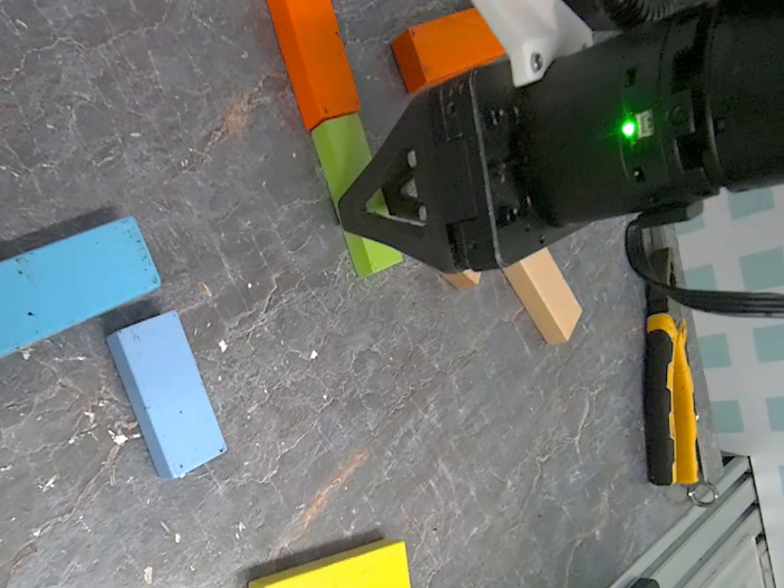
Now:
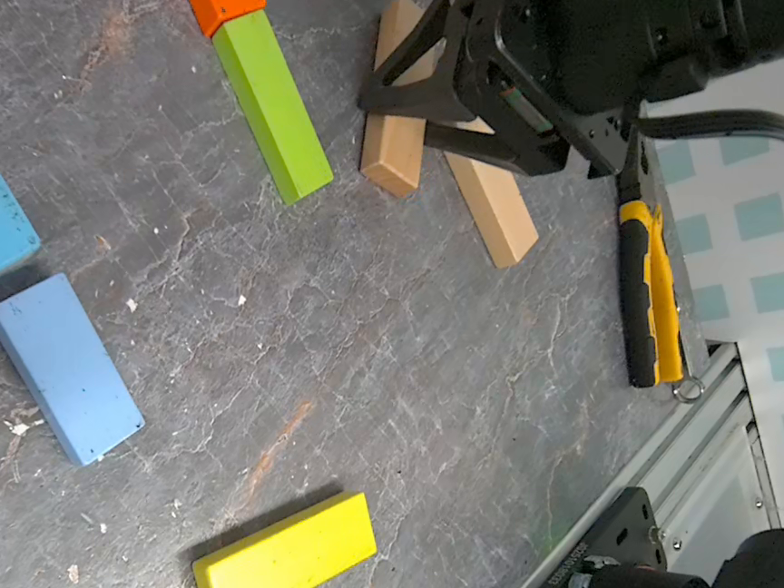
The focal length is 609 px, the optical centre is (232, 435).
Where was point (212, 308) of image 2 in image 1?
[288, 358]
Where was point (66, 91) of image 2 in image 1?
[191, 161]
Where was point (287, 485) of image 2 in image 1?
[336, 525]
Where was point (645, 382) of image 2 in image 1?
[662, 481]
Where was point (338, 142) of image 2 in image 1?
hidden
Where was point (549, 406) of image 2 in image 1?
[573, 490]
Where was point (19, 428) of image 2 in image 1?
[119, 438]
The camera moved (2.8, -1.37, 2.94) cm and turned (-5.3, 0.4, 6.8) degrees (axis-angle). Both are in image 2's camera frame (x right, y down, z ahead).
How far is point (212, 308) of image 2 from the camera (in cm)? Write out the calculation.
In image 1: (288, 358)
Lens distortion: small, but non-square pixels can throw off triangulation
Depth ≈ 26.3 cm
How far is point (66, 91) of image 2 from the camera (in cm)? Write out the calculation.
In image 1: (191, 161)
Lens distortion: small, but non-square pixels can throw off triangulation
Depth ≈ 23.3 cm
